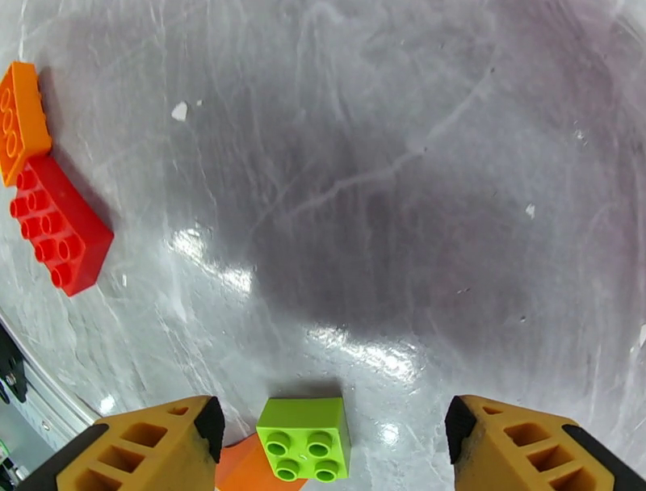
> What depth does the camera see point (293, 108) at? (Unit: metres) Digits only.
0.104
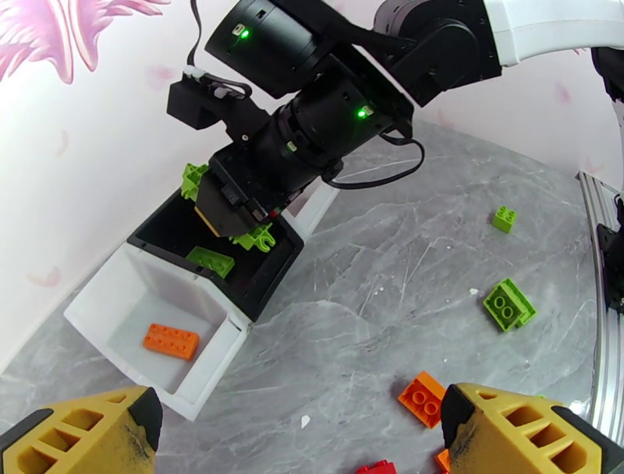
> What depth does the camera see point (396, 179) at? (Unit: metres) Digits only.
0.502
